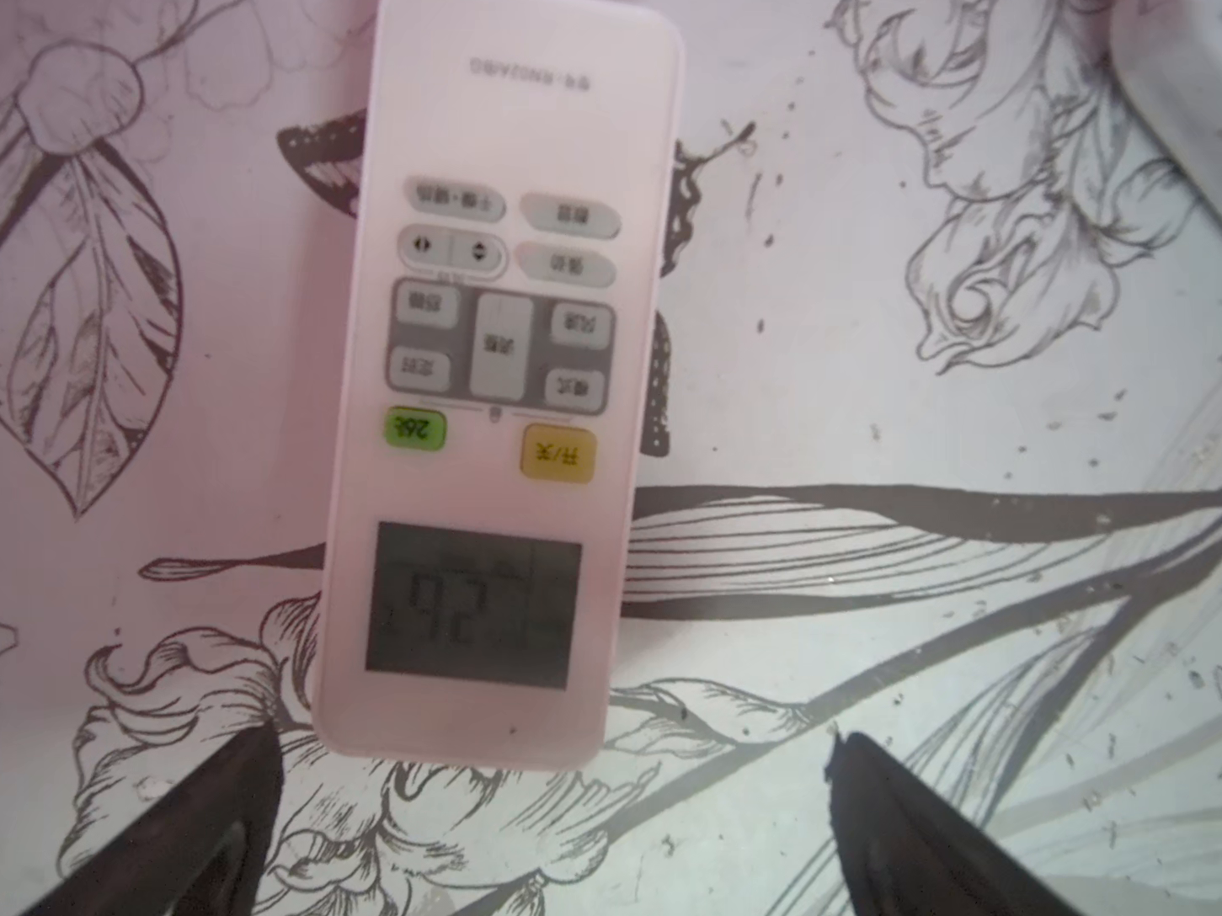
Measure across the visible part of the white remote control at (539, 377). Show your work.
Actual span ≈ 5.4 cm
Endpoints: (347, 357), (644, 389)
Span in pixels = √((644 - 347)² + (389 - 357)²) = 299 px
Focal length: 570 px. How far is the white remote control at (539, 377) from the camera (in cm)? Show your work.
Depth = focal length × actual span / span in pixels = 570 × 5.4 / 299 = 10.3 cm
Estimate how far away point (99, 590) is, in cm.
11.6
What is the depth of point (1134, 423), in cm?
12.8
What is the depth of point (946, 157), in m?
0.123
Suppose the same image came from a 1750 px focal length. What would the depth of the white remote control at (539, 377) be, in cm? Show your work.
Depth = focal length × actual span / span in pixels = 1750 × 5.4 / 299 = 31.6 cm
